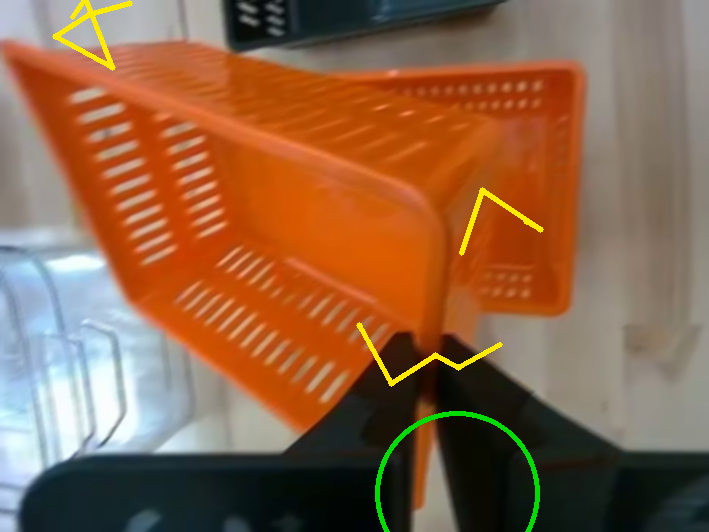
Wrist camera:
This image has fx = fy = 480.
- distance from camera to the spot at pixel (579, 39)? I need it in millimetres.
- 262 mm, roughly.
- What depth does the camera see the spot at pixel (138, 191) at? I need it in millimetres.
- About 192 mm from the camera.
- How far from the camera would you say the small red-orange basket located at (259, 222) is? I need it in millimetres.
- The camera is 210 mm from the small red-orange basket located at (259, 222).
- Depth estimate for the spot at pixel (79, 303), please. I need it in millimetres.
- Close to 400 mm.
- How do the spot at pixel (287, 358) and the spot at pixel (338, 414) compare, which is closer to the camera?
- The spot at pixel (338, 414), it seems.
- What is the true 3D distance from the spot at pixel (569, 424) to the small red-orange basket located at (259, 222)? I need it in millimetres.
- That's roughly 168 mm.
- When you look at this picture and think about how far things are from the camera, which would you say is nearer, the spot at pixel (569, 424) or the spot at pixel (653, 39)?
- The closer one is the spot at pixel (569, 424).
